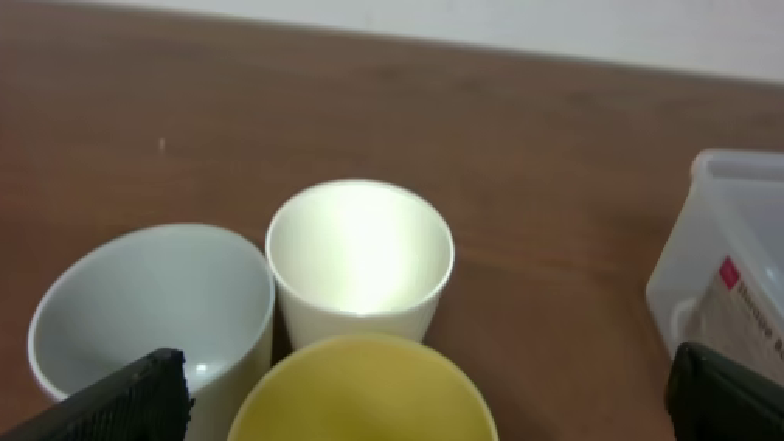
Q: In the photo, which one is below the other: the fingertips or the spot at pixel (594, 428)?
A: the spot at pixel (594, 428)
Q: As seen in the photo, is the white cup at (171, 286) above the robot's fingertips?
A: yes
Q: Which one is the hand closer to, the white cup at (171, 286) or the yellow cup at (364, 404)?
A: yellow cup
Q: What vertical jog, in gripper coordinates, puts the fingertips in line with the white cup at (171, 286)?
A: 5.7 cm down
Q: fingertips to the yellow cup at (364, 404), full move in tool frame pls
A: 1.9 cm left, 7.8 cm down, 6.0 cm forward
